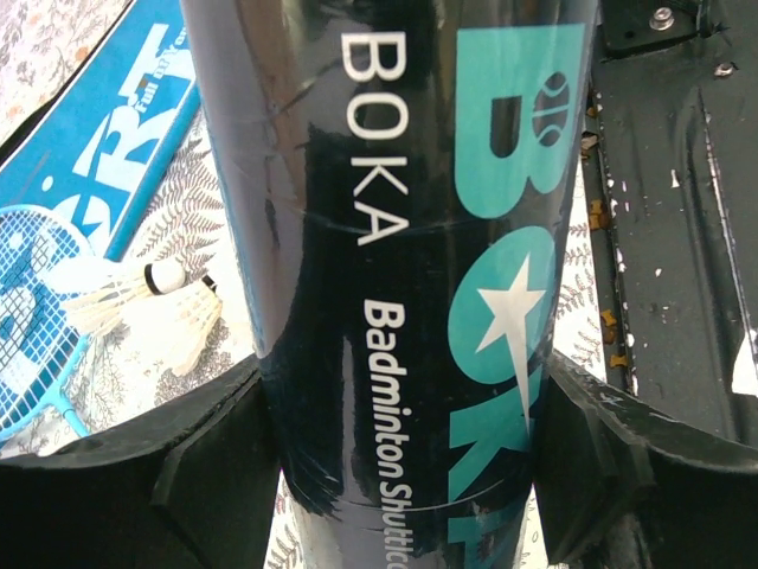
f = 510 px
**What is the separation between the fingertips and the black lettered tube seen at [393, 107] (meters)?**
0.095

